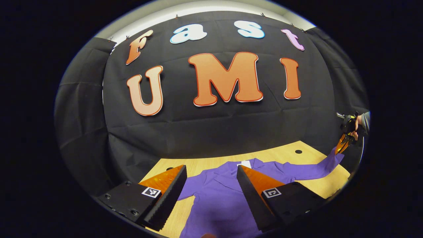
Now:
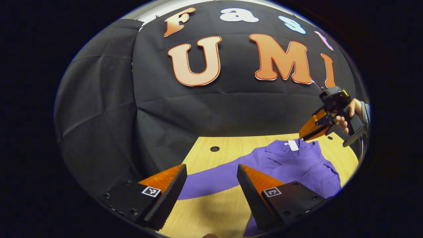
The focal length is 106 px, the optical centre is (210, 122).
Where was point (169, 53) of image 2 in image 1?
[127, 83]
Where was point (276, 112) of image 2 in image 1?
[224, 135]
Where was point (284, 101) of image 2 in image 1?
[231, 123]
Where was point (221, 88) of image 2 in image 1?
[167, 117]
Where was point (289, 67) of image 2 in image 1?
[232, 86]
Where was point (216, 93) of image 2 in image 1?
[164, 122]
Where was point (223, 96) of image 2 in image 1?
[170, 123]
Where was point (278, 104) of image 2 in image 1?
[223, 127]
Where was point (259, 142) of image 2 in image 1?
[212, 163]
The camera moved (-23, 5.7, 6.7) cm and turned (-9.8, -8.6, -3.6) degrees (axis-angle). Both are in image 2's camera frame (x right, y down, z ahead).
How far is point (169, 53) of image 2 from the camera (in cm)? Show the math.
Same point in image 1: (127, 83)
Lens distortion: too large to triangulate
Depth ≈ 50.1 cm
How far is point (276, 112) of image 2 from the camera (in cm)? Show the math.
Same point in image 1: (224, 135)
Lens distortion: too large to triangulate
Depth ≈ 56.6 cm
